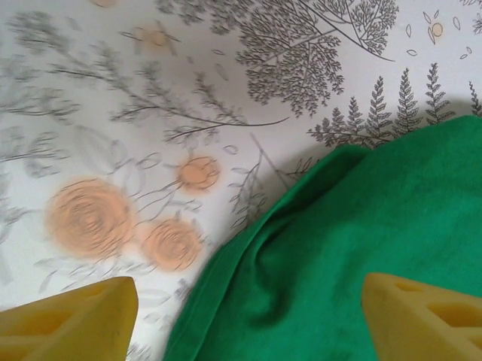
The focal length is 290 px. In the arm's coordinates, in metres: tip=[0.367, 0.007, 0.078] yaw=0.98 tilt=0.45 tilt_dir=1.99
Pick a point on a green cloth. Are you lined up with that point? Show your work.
Green cloth: at (394, 208)
Going straight down, the gripper lands at: (218, 237)
Gap right in the image ≈ 0.077 m
Gap up in the image ≈ 0.017 m
Image right, in the arm's axes = (cos(yaw), sin(yaw)) = (cos(0.98), sin(0.98)) = (0.557, 0.830)
Image up, in the arm's axes = (-sin(yaw), cos(yaw)) = (-0.830, 0.557)
Move = gap right · image right + gap up · image up = 0.077 · (0.557, 0.830) + 0.017 · (-0.830, 0.557) = (0.029, 0.073) m
New position = tip + move = (0.367, 0.007) + (0.029, 0.073) = (0.396, 0.080) m
Length of the move = √(0.029² + 0.073²) = 0.079 m
Lined up (within 0.02 m)? 0.079 ≥ 0.02, so no
